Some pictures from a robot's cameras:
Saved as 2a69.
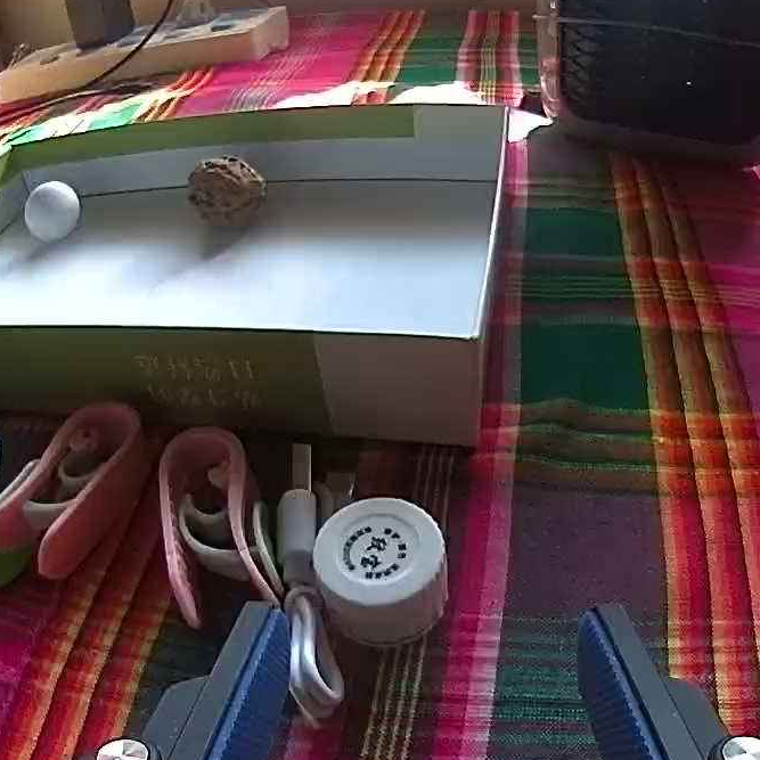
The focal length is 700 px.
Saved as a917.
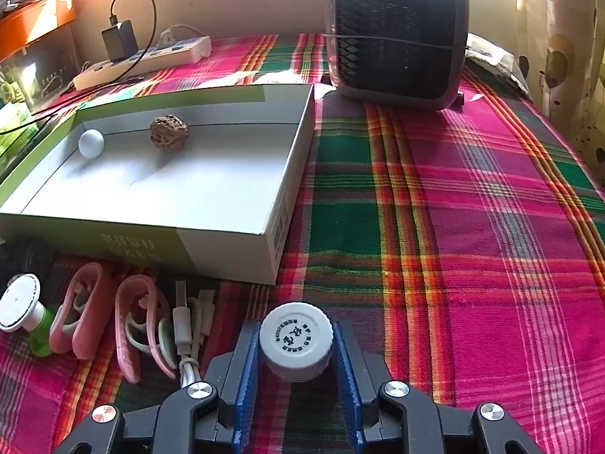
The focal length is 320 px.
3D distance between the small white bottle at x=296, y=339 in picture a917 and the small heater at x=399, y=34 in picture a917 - 0.228m
